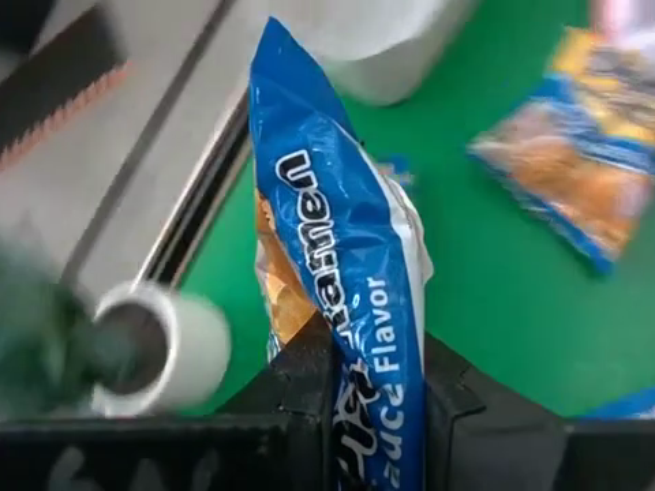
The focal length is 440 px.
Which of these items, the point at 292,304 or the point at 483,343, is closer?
the point at 292,304

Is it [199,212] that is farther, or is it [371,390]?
[199,212]

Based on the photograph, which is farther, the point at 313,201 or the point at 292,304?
the point at 292,304

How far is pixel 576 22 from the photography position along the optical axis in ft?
1.15

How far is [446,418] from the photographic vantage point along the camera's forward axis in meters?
0.06

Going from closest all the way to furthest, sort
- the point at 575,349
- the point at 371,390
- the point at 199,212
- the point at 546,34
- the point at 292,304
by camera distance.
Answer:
the point at 371,390 < the point at 292,304 < the point at 575,349 < the point at 546,34 < the point at 199,212

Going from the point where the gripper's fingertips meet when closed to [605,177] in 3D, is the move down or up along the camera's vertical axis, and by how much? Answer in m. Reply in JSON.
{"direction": "up", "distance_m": 0.062}

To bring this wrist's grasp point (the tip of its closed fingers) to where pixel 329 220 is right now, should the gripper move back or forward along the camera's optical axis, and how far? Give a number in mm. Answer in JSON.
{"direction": "back", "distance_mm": 25}

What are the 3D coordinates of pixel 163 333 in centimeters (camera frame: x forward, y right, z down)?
(32.7, -12.3, 6.6)

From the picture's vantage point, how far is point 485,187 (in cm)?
34.3

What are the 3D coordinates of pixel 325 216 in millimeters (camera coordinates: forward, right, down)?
(85, 0, -6)

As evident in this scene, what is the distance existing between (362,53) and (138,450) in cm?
33.0

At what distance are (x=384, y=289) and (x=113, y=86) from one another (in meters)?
1.62

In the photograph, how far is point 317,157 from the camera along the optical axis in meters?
0.09

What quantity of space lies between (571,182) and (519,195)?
0.120 feet

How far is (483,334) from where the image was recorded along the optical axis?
31.7 centimetres

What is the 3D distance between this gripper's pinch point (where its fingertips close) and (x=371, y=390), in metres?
0.04

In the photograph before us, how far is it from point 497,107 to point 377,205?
31.6cm

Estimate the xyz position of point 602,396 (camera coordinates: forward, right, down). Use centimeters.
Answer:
(28.5, 17.6, 9.7)

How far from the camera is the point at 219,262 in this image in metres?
0.41

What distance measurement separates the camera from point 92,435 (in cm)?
3.5

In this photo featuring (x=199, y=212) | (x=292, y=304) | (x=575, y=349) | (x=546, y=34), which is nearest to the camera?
(x=292, y=304)

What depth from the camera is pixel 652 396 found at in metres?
0.27

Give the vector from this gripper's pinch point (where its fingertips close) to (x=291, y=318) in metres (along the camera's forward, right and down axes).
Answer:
(0.001, -0.016, -0.002)

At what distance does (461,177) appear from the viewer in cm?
35.1

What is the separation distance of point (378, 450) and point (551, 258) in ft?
0.94

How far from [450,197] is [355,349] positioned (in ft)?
0.96
